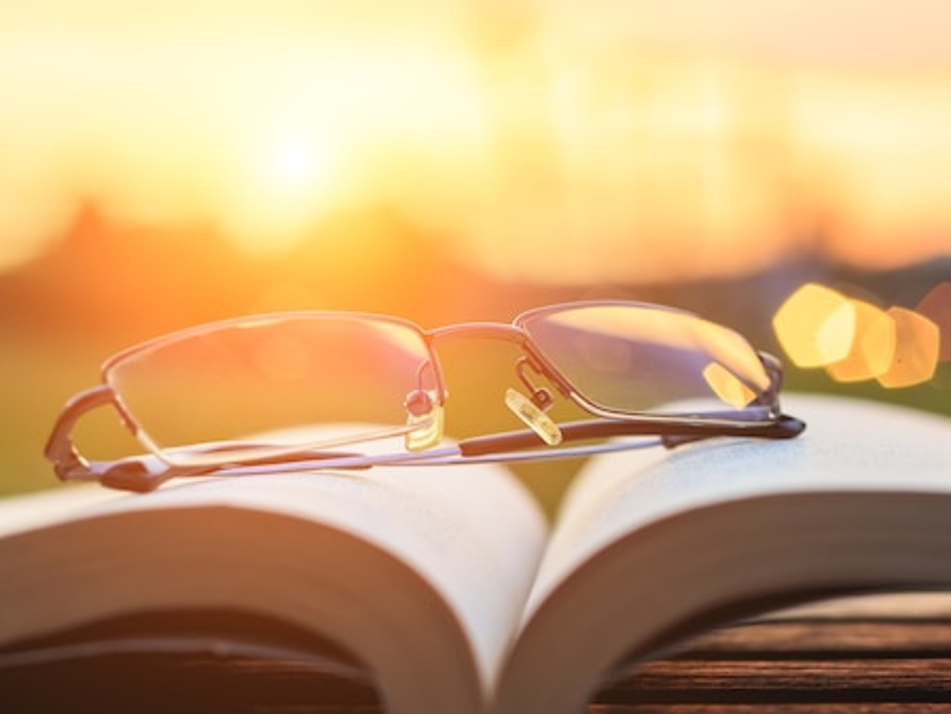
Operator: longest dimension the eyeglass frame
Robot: 0.124 m.
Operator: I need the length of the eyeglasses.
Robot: 0.128 m.
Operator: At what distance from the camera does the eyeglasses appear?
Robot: 0.340 m.
